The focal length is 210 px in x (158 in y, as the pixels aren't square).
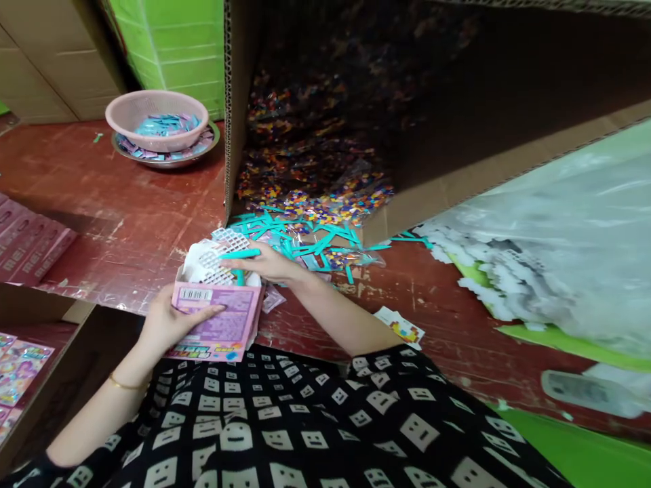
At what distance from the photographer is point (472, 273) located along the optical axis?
2.143 ft

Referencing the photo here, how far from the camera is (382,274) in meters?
0.591

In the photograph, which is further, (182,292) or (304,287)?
(304,287)

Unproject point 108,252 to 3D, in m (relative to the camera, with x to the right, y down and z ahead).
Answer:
(-0.479, 0.028, 0.343)

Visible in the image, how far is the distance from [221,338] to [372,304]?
34.2cm

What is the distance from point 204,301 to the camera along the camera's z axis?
0.270 m

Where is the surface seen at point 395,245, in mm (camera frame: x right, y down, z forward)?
(158, 4, 656)

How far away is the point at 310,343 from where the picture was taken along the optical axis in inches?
17.41

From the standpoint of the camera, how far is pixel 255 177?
1.757ft

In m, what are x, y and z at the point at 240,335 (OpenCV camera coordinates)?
(-0.130, 0.195, 0.317)

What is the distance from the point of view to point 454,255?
664 millimetres

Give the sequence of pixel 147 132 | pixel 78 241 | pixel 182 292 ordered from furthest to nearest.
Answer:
pixel 147 132 → pixel 78 241 → pixel 182 292

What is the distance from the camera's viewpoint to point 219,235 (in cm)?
26.6

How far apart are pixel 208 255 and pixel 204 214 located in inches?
11.34

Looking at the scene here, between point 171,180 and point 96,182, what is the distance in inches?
8.48

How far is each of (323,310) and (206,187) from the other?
0.501 metres

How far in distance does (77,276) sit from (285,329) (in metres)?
0.473

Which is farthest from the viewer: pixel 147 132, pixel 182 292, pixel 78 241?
pixel 147 132

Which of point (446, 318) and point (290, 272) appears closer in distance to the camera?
point (290, 272)

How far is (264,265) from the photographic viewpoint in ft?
0.942

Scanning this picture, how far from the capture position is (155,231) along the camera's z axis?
1.344 ft

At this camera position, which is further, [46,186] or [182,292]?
[46,186]

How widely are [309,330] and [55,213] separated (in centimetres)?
72.8
